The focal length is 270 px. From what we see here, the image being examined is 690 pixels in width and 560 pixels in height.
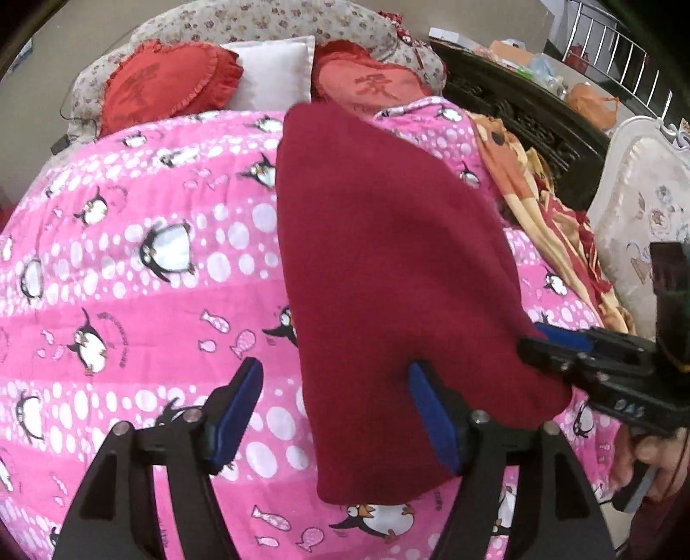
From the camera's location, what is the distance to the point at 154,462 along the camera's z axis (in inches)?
2.25

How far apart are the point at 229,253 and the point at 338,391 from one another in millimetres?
132

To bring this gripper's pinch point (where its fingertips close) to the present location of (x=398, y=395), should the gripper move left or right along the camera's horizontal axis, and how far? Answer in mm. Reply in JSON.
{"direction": "right", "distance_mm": 32}

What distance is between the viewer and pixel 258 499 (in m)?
0.123

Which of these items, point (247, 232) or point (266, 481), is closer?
point (266, 481)

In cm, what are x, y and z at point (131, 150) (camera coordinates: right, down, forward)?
(-25.2, -18.0, 21.9)

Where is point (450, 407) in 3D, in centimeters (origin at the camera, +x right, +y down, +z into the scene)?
(3.9, 3.8, 7.7)

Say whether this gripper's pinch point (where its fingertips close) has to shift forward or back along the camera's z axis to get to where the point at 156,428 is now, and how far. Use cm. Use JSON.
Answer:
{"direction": "back", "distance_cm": 6.5}

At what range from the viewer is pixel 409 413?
4.64 inches

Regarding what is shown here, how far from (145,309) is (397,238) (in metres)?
0.190

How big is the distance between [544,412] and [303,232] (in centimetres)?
19.6

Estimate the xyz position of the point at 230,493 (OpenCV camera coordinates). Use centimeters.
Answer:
(-6.4, 12.4, 12.1)

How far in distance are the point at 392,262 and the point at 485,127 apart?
0.421 meters

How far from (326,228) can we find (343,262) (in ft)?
0.072

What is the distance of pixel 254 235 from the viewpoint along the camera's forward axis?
192 millimetres

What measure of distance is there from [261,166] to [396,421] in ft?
0.745

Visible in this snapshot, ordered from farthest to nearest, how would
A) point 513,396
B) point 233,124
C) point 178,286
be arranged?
point 233,124 → point 178,286 → point 513,396

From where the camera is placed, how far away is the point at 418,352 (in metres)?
0.125

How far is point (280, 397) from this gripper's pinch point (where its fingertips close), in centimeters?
5.7

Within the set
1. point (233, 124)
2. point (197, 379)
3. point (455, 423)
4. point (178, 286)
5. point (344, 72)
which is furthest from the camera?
point (344, 72)

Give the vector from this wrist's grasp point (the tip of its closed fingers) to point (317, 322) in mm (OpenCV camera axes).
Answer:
(-8, -21, 0)

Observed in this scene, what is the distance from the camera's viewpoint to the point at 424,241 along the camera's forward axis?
0.145 meters

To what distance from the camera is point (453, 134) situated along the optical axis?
366 millimetres

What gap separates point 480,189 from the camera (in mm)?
391

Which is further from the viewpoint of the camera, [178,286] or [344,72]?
[344,72]

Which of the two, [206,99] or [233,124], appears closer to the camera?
[233,124]

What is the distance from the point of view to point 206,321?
0.574 ft
